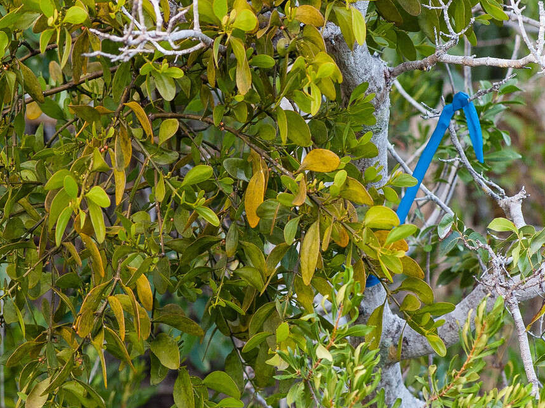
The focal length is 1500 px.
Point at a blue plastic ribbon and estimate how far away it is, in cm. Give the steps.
Location: (433, 147)
Edges: (366, 284), (472, 99)
Size in the image = sqrt((472 - 366)**2 + (284 - 99)**2) = 213 px
True size ~ 20.0 cm
Depth = focal length * true size / size in the image = 1500 * 20.0 / 213 = 140.8 cm
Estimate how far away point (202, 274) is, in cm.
128.3
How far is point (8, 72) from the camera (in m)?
1.24
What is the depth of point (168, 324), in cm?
127.8
